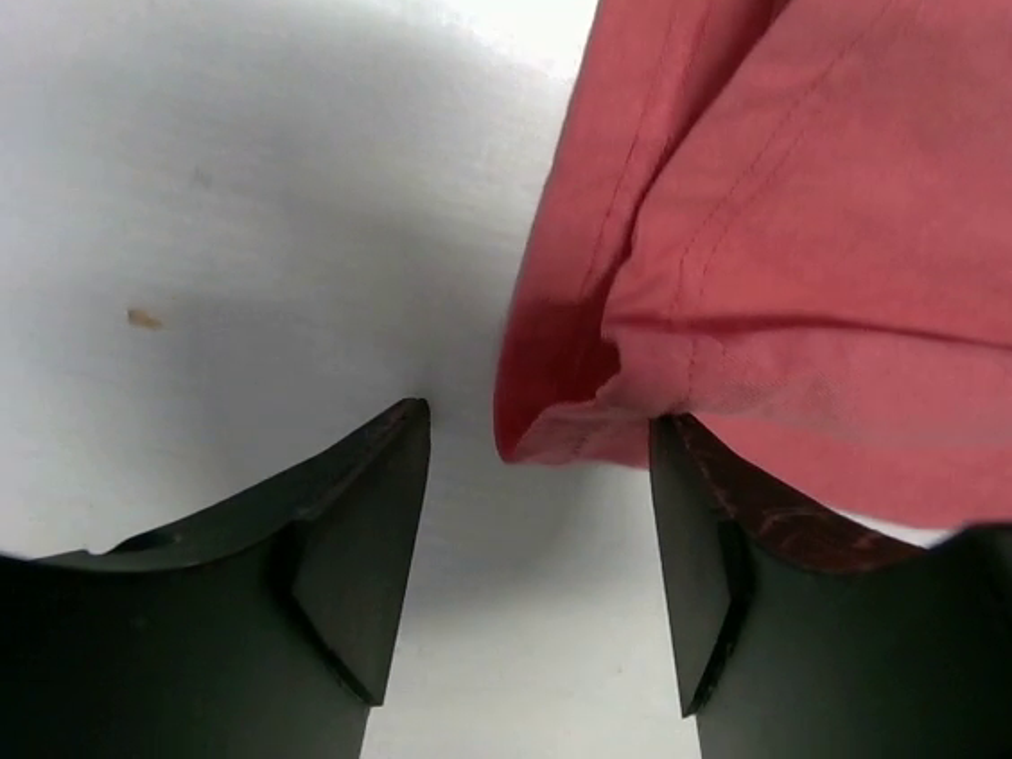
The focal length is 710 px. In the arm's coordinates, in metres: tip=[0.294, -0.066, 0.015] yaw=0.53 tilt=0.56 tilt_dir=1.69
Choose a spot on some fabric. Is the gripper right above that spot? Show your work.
Fabric: at (844, 221)
Going straight down, the gripper lands at: (535, 414)
Gap right in the image ≈ 0.068 m
Gap up in the image ≈ 0.038 m
Image right, in the arm's axes = (cos(yaw), sin(yaw)) = (cos(0.53), sin(0.53)) = (0.863, 0.506)
Image up, in the arm's axes = (-sin(yaw), cos(yaw)) = (-0.506, 0.863)
Move = gap right * image right + gap up * image up = 0.068 * (0.863, 0.506) + 0.038 * (-0.506, 0.863) = (0.039, 0.067) m
Target = tip + move = (0.294, -0.066) + (0.039, 0.067) = (0.333, 0.001) m
Distance to move = sqrt(0.039^2 + 0.067^2) = 0.078 m
Lined up (within 0.02 m)? 0.078 >= 0.02, so no
